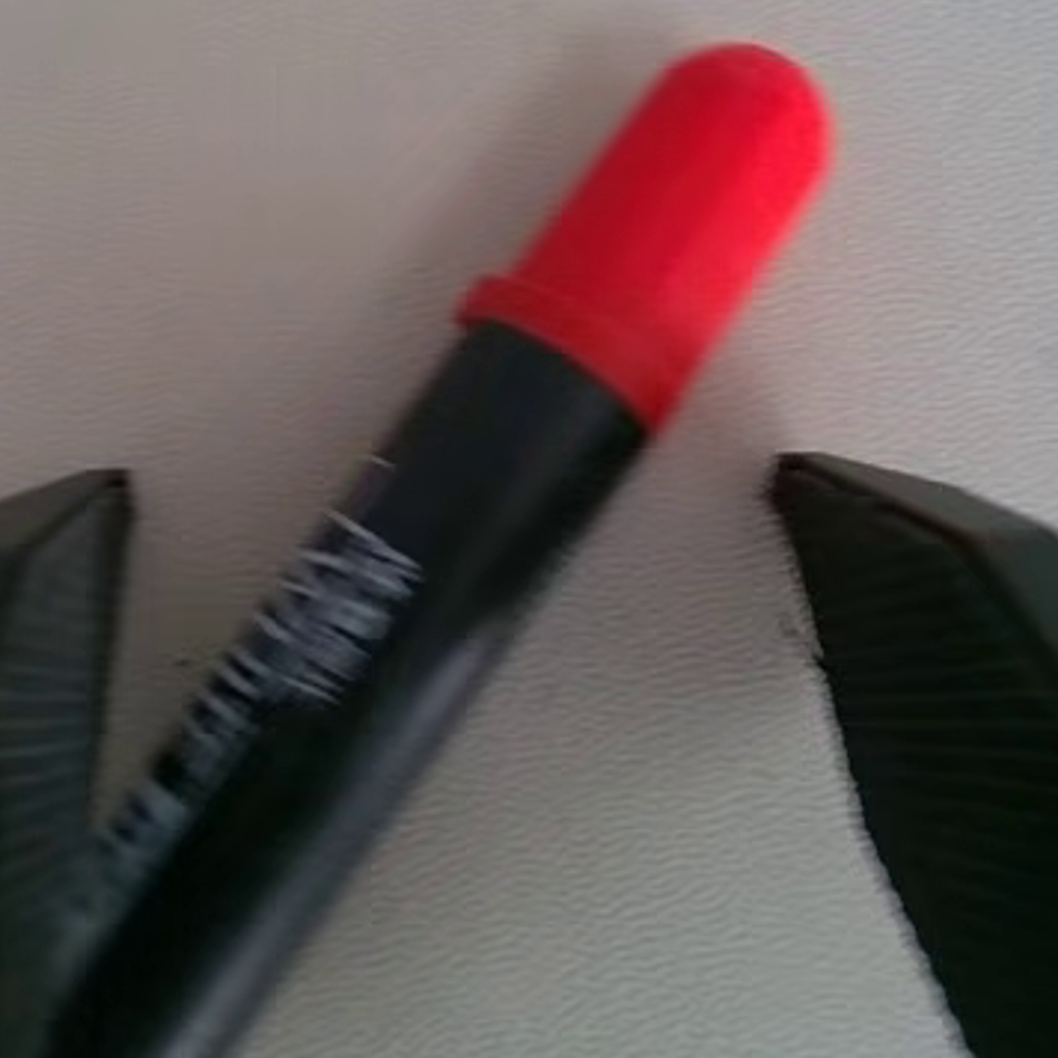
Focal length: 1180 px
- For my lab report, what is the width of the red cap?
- Around 1.6 cm
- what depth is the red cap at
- Around 9.4 cm
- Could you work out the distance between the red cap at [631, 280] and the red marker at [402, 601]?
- Around 3.1 cm
